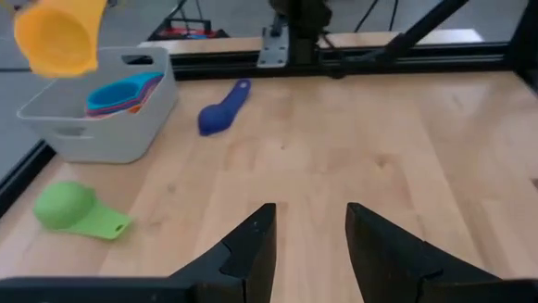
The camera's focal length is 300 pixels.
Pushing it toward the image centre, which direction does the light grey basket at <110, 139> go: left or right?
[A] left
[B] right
B

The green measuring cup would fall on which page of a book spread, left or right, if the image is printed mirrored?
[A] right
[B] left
A

